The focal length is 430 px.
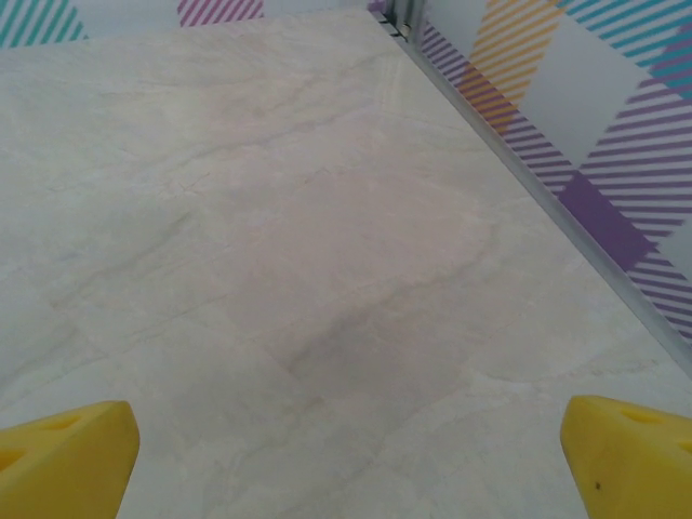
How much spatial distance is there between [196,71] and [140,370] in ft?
0.901

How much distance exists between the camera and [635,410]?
0.266 ft

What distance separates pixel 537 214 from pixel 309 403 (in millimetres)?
209

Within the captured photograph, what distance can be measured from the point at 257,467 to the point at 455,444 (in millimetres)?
96

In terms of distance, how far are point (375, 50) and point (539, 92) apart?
0.522ft

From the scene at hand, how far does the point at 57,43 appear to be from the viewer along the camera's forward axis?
0.384m

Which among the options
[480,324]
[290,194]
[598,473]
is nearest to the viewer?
[598,473]

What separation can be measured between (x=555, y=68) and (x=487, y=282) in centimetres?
21.4

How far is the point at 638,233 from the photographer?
323 millimetres

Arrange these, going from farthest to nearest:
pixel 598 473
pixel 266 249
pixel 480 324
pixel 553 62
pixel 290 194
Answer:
1. pixel 553 62
2. pixel 290 194
3. pixel 266 249
4. pixel 480 324
5. pixel 598 473

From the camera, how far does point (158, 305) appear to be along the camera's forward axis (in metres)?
0.241

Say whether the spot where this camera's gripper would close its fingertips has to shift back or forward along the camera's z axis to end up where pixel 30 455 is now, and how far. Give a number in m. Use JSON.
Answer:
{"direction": "back", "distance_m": 0.024}

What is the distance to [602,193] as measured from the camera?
34.3 centimetres

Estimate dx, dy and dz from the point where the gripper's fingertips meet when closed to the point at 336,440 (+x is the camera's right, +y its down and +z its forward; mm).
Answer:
(-3, 52, 114)

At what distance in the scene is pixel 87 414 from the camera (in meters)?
0.083

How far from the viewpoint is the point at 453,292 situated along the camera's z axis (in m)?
0.261

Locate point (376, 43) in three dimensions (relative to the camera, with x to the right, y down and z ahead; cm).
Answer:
(3.6, -21.8, 42.5)

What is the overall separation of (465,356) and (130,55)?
1.255ft

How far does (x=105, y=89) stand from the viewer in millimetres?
352

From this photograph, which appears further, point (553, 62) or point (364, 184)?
point (553, 62)

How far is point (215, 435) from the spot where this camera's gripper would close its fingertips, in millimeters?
136

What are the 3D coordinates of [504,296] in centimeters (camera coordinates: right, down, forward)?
(10.1, 2.2, 26.2)

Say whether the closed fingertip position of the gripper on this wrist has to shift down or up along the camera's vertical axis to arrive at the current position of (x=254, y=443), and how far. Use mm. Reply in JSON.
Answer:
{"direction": "down", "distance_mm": 53}

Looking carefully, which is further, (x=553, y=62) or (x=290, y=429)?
(x=553, y=62)

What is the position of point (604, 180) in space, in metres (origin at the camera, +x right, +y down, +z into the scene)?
(0.212, -0.065, 0.338)

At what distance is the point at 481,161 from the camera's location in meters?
0.332
